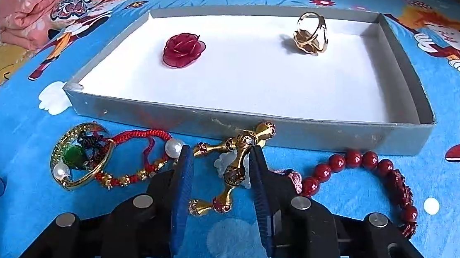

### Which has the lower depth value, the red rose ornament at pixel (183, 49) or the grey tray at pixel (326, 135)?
It looks like the grey tray is nearer.

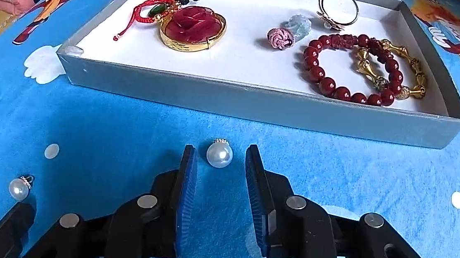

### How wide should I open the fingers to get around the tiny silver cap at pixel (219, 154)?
Just about 1.4 cm.

